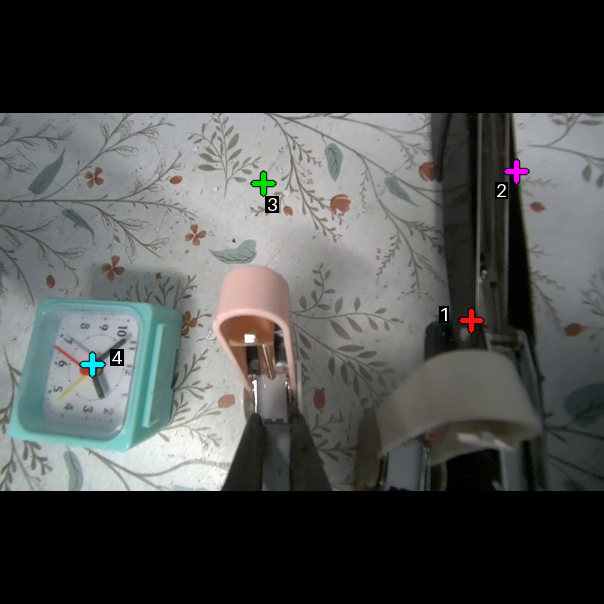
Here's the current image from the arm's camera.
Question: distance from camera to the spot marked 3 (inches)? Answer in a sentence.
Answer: Seen from the camera, the spot marked 3 lies at a depth of 5.5 in.

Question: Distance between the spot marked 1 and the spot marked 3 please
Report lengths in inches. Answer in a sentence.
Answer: Measured point to point, the spot marked 1 and the spot marked 3 are 4.9 in apart.

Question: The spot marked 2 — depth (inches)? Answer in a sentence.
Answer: The spot marked 2 is at a depth of 4.5 in.

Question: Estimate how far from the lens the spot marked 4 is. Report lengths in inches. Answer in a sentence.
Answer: Looking through the camera, the spot marked 4 is about 3.9 in away.

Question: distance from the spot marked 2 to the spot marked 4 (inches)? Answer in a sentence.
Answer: The distance of the spot marked 2 from the spot marked 4 is about 8.2 in.

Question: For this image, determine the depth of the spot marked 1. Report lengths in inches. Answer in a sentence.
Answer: The range from the camera to the spot marked 1 is 4.2 in.

